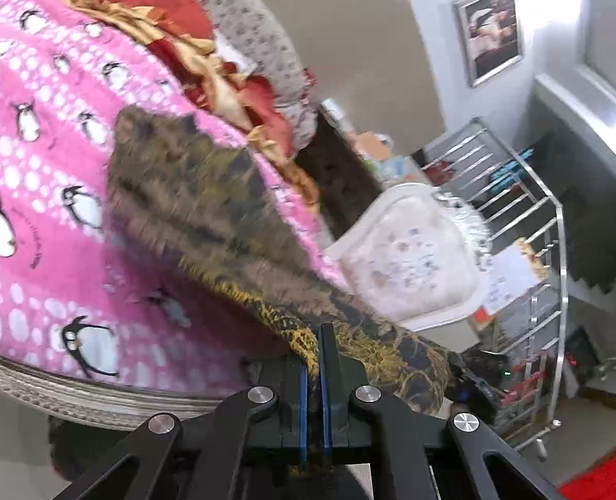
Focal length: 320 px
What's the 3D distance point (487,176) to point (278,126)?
249.4 centimetres
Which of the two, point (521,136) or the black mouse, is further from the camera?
I can't find the black mouse in this picture.
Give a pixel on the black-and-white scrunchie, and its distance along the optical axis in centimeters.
This photo doesn't show any black-and-white scrunchie.
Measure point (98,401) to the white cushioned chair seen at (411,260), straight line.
93.8 centimetres
